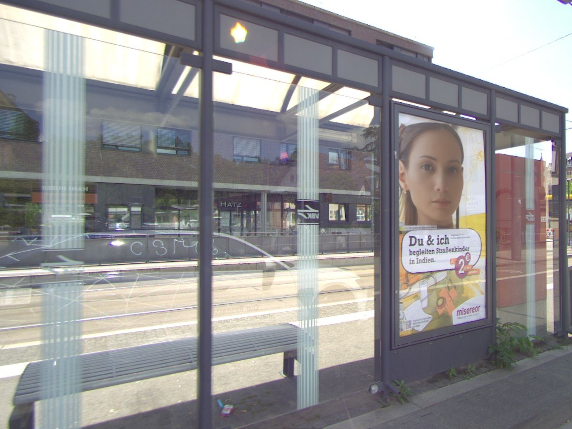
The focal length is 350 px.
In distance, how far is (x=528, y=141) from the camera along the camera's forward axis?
370 cm

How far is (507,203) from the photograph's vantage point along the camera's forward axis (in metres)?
3.60

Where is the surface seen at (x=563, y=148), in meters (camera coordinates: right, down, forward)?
(3.13, -0.72, 3.85)

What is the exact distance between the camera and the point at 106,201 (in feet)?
67.8

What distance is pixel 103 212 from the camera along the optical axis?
20.6 metres

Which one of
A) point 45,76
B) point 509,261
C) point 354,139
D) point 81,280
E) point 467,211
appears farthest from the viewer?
point 81,280

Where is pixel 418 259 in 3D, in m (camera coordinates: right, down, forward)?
(1.09, 0.36, 2.85)

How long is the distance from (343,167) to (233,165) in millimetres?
8952

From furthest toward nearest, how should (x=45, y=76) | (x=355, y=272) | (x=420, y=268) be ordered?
(x=355, y=272), (x=420, y=268), (x=45, y=76)

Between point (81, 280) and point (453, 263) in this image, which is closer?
point (453, 263)

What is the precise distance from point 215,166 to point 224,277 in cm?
1412

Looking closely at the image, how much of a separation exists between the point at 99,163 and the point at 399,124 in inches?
823

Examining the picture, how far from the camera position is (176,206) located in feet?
79.2

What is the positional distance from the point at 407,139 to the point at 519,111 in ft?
5.80

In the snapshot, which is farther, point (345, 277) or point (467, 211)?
point (345, 277)

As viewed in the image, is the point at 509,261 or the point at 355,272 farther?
the point at 355,272

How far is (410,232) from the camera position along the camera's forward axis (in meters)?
2.82

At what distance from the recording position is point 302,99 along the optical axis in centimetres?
237

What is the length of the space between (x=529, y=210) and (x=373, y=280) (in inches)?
236

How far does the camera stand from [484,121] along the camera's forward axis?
3253mm

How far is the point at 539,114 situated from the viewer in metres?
3.76

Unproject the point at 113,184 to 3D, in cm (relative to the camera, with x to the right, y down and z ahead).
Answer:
(-987, -167, 2062)

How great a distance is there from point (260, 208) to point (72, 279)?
645 inches
